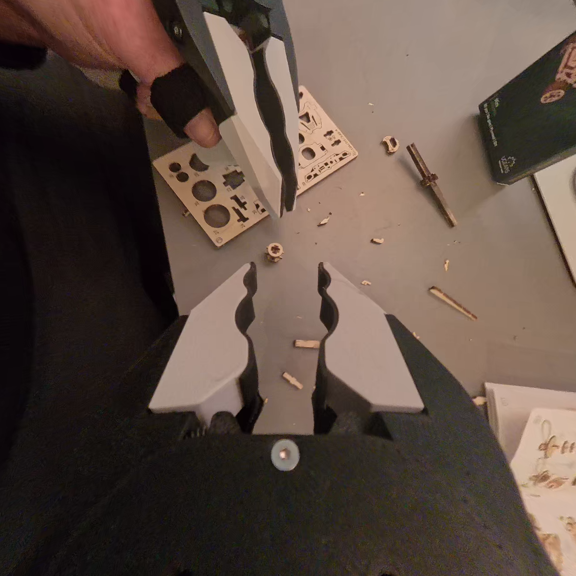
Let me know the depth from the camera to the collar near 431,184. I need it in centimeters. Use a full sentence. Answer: The collar near 431,184 lies at roughly 23.7 cm from the camera.
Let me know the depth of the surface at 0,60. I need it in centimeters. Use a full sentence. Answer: The surface at 0,60 lies at roughly 15.1 cm from the camera.
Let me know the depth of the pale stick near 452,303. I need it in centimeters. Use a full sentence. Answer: The pale stick near 452,303 lies at roughly 22.6 cm from the camera.
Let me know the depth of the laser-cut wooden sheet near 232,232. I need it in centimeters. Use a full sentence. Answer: The laser-cut wooden sheet near 232,232 lies at roughly 20.4 cm from the camera.
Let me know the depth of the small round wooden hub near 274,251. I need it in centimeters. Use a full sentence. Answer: The small round wooden hub near 274,251 lies at roughly 20.5 cm from the camera.
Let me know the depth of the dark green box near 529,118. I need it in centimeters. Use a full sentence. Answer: The dark green box near 529,118 lies at roughly 22.6 cm from the camera.
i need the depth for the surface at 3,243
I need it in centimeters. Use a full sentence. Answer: The surface at 3,243 is at a depth of 18.3 cm.
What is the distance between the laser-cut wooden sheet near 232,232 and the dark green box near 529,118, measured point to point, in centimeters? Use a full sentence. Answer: The laser-cut wooden sheet near 232,232 and the dark green box near 529,118 sit about 29.6 cm from each other.
